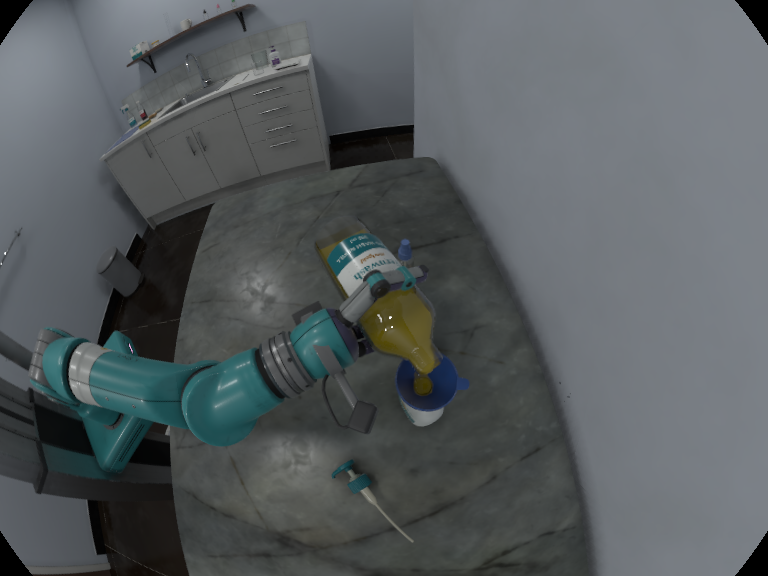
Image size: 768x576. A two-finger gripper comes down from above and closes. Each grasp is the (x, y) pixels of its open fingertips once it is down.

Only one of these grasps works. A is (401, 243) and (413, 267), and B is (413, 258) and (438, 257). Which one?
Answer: A

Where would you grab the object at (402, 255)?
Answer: [[392, 255], [417, 255]]

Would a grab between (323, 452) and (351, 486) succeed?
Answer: No

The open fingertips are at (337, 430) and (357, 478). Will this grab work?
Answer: No

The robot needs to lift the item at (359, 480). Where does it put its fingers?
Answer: [[337, 460], [364, 495]]

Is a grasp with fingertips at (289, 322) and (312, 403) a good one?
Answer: Yes

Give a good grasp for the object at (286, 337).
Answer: [[298, 315], [337, 389]]

